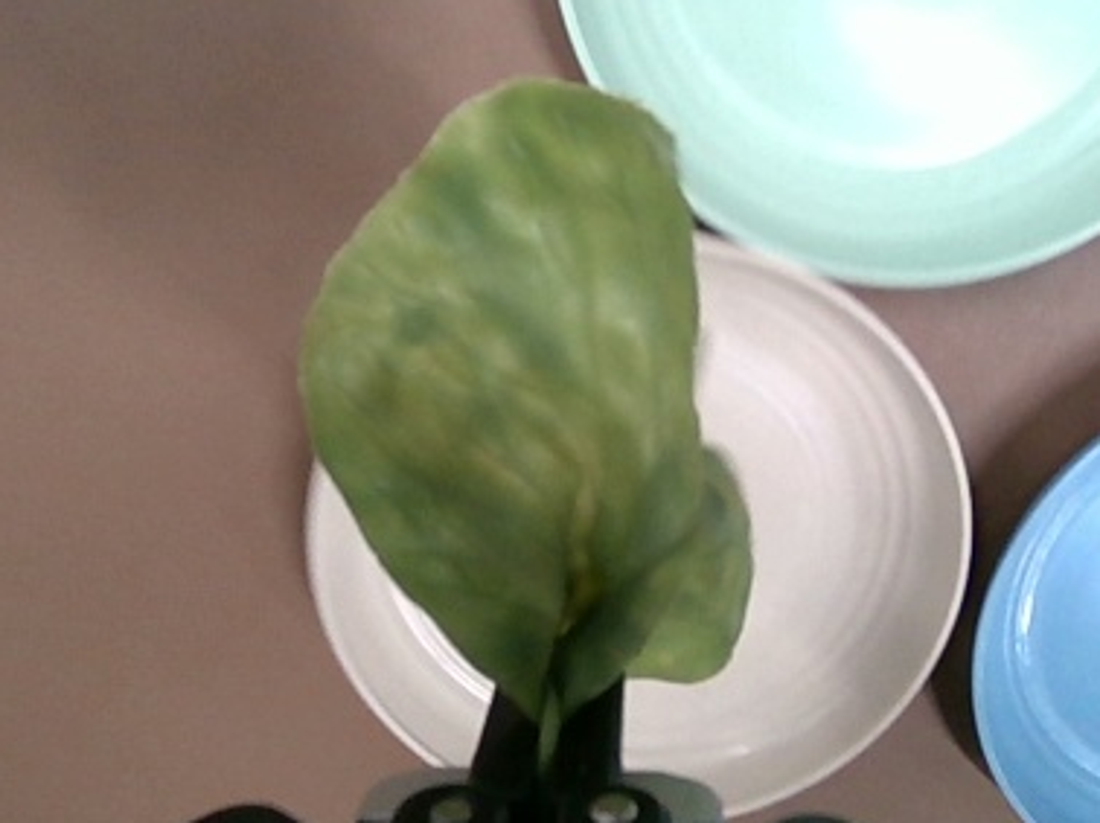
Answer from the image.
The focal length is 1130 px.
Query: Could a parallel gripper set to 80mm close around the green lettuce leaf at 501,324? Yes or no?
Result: yes
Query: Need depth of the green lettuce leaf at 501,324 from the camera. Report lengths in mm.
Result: 126mm
